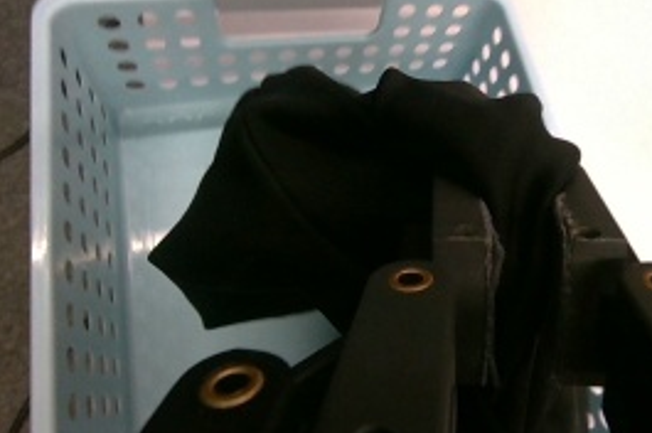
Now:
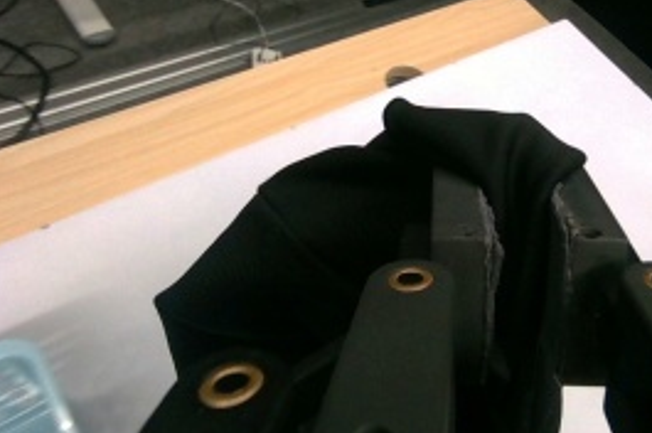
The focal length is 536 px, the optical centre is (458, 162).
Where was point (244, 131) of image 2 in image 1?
out of view
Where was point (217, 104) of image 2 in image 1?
out of view
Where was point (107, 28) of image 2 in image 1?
out of view
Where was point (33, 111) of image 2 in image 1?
out of view
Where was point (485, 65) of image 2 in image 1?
out of view
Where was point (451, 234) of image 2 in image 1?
on the gripper
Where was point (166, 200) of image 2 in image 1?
out of view
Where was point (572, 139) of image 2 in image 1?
out of view
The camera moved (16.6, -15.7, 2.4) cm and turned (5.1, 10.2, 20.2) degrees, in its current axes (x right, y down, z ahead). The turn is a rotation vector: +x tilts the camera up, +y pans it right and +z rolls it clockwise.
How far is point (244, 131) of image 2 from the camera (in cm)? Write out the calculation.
Same point in image 1: out of view, so can't triangulate
Estimated depth: about 49.9 cm
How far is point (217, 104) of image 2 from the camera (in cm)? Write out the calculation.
Same point in image 1: out of view, so can't triangulate
Estimated depth: about 51.1 cm
